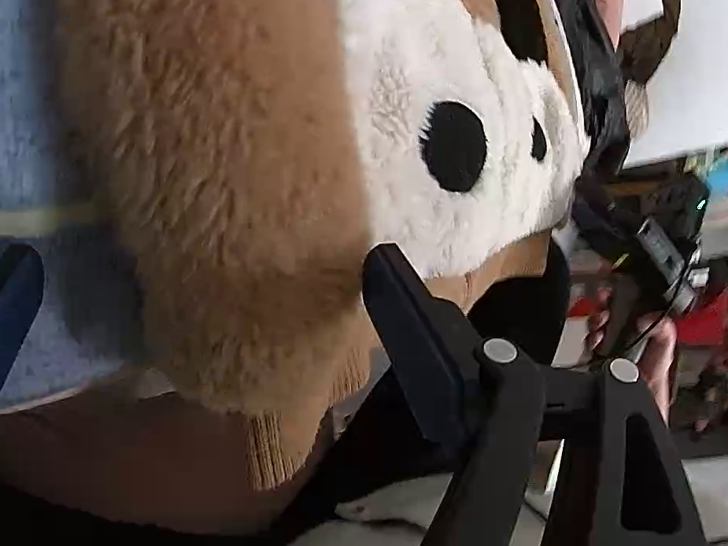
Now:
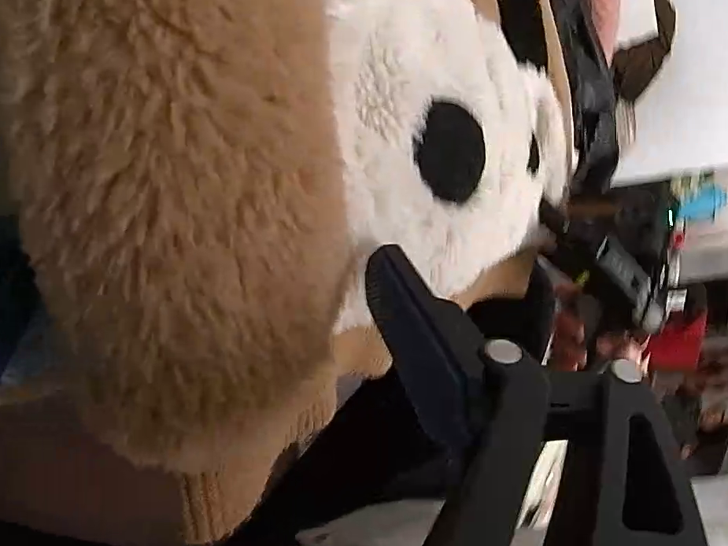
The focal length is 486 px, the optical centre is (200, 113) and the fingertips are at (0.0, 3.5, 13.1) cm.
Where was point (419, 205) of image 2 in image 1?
[427, 194]
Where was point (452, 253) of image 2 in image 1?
[460, 236]
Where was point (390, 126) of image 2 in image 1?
[399, 130]
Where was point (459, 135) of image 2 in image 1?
[461, 132]
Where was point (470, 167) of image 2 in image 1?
[472, 160]
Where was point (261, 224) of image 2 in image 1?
[307, 212]
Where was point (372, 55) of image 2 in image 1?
[381, 72]
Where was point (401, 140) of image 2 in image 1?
[409, 140]
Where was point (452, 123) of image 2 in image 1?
[455, 121]
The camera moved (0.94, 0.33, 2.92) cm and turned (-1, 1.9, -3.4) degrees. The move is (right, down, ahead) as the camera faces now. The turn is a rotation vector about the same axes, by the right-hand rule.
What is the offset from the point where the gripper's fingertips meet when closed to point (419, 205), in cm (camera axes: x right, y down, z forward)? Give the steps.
Same point in image 1: (427, 194)
Lens distortion: too large to triangulate
Estimated depth ≈ 14.6 cm
Right of the camera ≈ 7.2 cm
Down from the camera ≈ 3.0 cm
Offset = (right, down, depth) - fingertips = (7.2, 3.0, 14.6) - (0.0, 3.5, 13.1) = (7.2, -0.5, 1.5) cm
Would the fingertips close on that exact spot? no
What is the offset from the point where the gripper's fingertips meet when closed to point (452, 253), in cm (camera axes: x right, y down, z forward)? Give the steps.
Same point in image 1: (460, 236)
Lens distortion: too large to triangulate
Estimated depth ≈ 15.8 cm
Right of the camera ≈ 9.4 cm
Down from the camera ≈ 5.2 cm
Offset = (right, down, depth) - fingertips = (9.4, 5.2, 15.8) - (0.0, 3.5, 13.1) = (9.4, 1.7, 2.7) cm
Would the fingertips close on that exact spot? no
